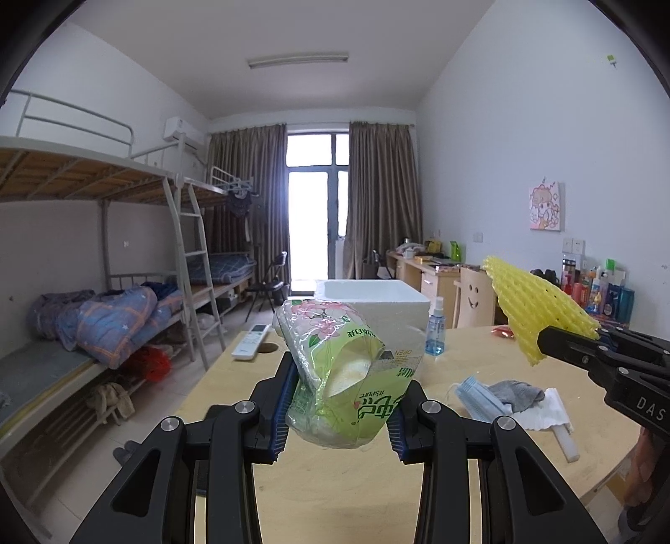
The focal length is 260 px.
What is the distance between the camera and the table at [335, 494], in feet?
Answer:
0.7ft.
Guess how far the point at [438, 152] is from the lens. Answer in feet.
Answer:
9.0ft.
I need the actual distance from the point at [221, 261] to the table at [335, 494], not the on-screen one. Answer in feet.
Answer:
11.5ft.
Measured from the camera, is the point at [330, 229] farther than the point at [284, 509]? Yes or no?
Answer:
Yes.
